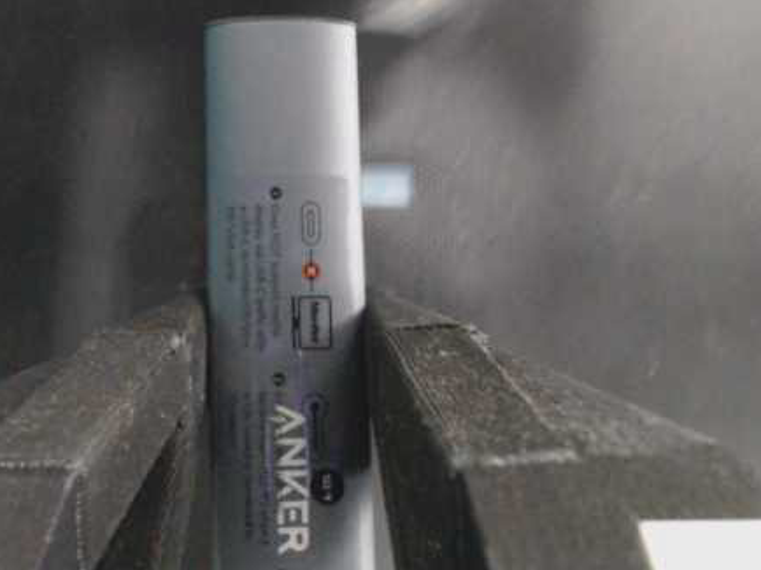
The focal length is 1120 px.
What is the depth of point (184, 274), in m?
0.20
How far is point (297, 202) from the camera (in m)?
0.14
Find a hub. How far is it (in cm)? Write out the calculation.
Pixel: (286, 192)
Edges: (208, 339), (357, 336)
Size in pixels = sqrt((357 - 208)**2 + (339 - 336)**2) = 149 px
Actual size ~ 1.9 cm
Distance = focal length * actual size / size in pixels = 1120 * 1.9 / 149 = 14.3 cm
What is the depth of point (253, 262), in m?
0.14
